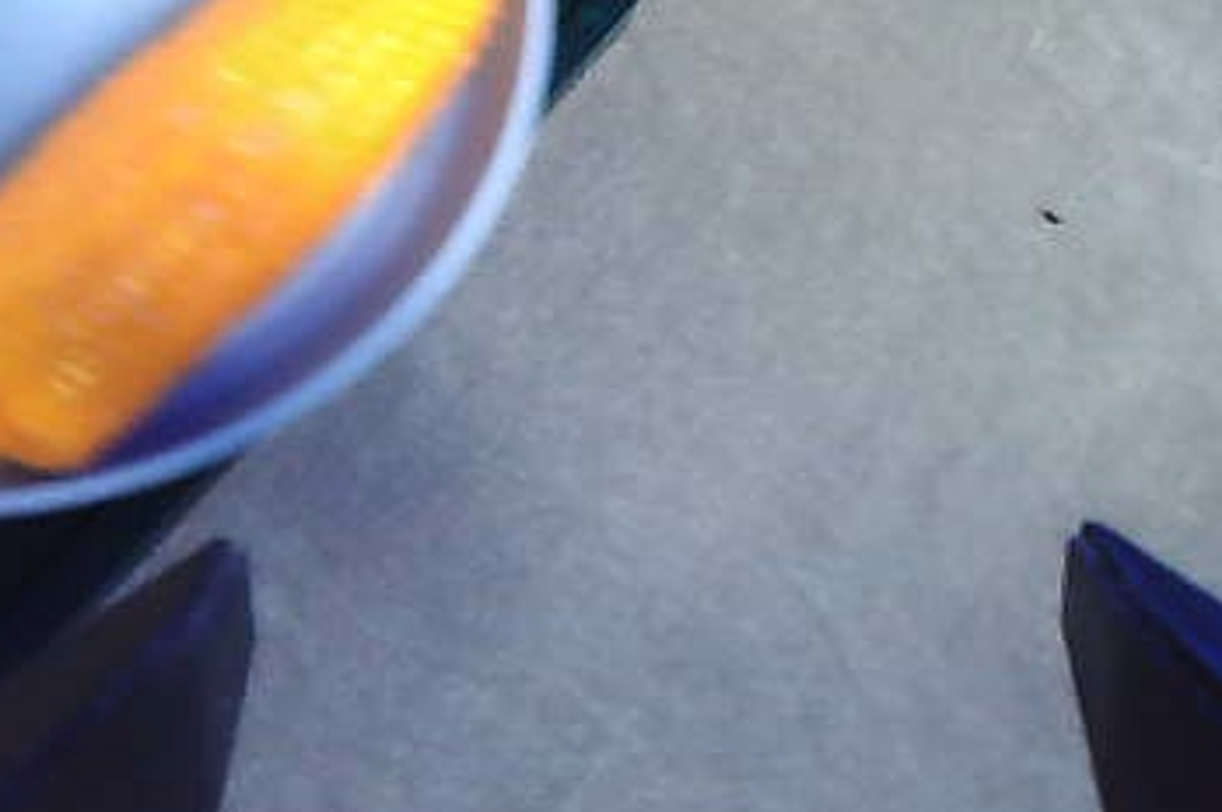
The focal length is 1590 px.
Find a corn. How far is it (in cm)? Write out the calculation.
Location: (166, 208)
Opposite edges: (123, 65), (299, 259)
Apparent size = sqrt((299 - 123)^2 + (259 - 65)^2) = 262 px
Actual size ≈ 4.7 cm
Depth = focal length * actual size / apparent size = 1590 * 4.7 / 262 = 28.5 cm
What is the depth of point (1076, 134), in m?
0.406
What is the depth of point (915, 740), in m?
0.335
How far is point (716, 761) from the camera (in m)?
0.323
